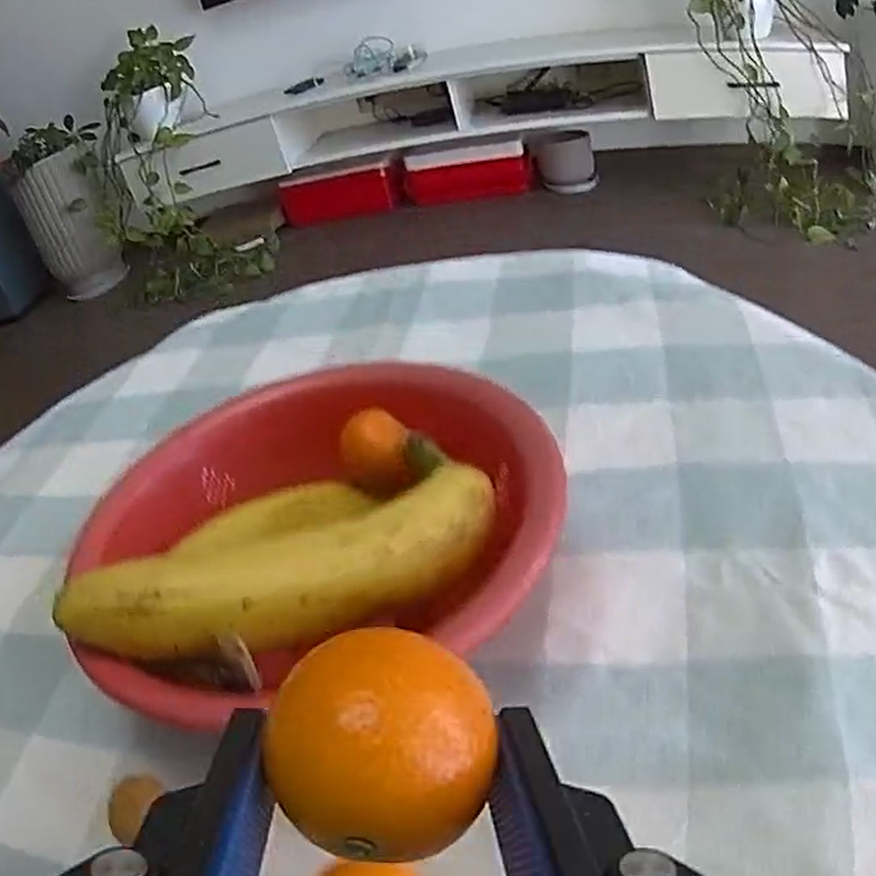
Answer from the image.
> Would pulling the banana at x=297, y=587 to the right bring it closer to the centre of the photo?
Yes
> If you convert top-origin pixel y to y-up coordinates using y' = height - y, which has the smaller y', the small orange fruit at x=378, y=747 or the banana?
The small orange fruit
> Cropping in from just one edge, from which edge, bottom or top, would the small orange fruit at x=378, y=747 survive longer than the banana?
Top
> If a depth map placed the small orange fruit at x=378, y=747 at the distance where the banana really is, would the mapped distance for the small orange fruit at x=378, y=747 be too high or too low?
Too high
